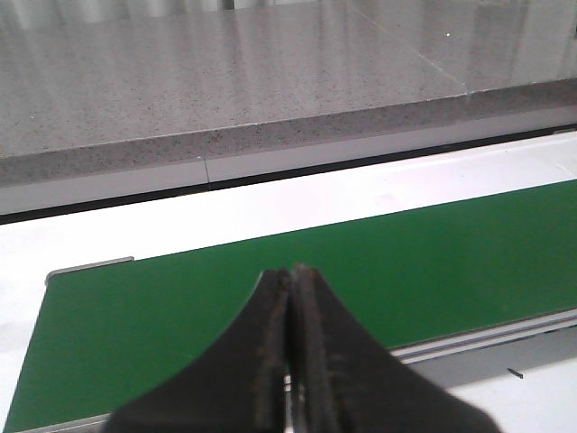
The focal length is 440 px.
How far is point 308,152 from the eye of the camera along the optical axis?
2.143ft

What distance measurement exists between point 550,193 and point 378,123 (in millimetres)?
244

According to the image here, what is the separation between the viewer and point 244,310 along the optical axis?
0.289ft

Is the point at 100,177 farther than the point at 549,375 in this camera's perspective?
Yes

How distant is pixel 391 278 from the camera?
0.40 metres

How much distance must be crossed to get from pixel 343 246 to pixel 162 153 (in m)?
0.30

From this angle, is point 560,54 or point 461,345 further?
point 560,54

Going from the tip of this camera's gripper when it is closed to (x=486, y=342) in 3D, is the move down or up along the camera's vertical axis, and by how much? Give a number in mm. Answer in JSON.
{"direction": "down", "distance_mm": 79}

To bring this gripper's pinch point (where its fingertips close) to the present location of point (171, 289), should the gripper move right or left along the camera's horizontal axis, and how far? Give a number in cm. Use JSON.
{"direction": "left", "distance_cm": 10.4}

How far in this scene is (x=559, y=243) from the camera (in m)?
0.42

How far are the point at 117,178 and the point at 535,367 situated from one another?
1.746ft

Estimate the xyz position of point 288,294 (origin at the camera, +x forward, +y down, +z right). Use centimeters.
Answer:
(9.7, 2.1, 0.0)

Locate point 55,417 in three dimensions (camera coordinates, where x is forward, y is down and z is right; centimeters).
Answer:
(30.8, 15.1, -16.1)

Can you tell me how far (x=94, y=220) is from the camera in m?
0.59

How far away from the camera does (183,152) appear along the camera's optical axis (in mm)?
608

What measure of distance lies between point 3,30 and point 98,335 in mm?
1001

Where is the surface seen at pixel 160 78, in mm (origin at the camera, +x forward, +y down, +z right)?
(759, -204, -220)

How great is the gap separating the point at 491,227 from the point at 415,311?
0.14 metres

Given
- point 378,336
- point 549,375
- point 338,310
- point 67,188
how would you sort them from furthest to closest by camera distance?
point 67,188 → point 549,375 → point 378,336 → point 338,310

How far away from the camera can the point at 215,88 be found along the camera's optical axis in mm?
706

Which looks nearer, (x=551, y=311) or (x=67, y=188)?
(x=551, y=311)

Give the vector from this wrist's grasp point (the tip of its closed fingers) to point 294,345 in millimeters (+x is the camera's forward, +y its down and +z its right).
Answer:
(-15, 1, 2)

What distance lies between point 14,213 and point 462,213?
1.878 ft

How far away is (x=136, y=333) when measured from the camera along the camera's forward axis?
361 millimetres

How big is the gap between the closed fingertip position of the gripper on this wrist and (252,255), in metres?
0.32

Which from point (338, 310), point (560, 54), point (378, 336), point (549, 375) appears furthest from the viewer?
point (560, 54)

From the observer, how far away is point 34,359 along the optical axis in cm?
34.8
